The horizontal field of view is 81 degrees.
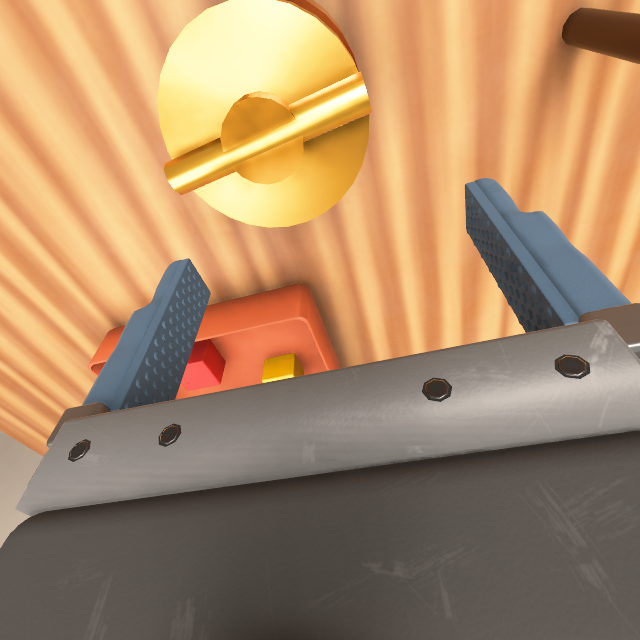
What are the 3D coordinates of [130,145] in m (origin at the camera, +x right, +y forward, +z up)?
(-0.135, 0.265, 0.124)

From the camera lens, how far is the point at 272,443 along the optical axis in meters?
0.064

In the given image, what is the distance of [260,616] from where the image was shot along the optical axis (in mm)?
46

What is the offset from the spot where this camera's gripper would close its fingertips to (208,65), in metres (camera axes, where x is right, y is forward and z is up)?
(-0.047, 0.002, 0.074)

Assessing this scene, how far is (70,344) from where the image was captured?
403 mm

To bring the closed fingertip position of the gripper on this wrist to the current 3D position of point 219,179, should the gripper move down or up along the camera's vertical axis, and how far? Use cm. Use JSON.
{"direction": "up", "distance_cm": 3.9}

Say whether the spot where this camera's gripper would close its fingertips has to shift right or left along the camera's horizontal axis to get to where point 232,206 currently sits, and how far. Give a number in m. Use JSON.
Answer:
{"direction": "left", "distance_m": 0.048}

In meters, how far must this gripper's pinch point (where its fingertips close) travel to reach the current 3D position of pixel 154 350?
0.075

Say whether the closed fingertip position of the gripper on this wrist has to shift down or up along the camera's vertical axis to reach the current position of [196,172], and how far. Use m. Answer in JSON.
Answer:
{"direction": "up", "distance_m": 0.036}

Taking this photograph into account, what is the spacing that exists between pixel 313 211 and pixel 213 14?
3.52 inches

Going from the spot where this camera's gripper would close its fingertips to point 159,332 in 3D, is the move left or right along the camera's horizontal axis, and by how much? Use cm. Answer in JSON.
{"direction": "left", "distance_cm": 5.5}

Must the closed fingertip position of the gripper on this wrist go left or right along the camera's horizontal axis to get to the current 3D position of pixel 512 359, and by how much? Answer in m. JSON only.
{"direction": "right", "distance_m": 0.031}

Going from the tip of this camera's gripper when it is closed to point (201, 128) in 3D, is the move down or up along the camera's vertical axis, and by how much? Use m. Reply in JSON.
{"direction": "up", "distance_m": 0.056}

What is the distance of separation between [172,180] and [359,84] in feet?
0.302

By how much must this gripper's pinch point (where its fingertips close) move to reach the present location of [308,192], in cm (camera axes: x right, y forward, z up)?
(-0.7, 3.8, 3.4)

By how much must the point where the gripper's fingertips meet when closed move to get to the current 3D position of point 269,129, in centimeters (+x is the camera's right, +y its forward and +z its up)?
(-2.3, 0.7, 5.0)

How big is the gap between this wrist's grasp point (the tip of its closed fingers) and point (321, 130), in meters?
0.051

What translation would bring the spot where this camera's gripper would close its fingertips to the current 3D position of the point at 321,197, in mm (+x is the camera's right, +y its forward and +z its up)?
(-1, 41, 32)

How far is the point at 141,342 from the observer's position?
0.120 m

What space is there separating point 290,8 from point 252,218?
9.0cm
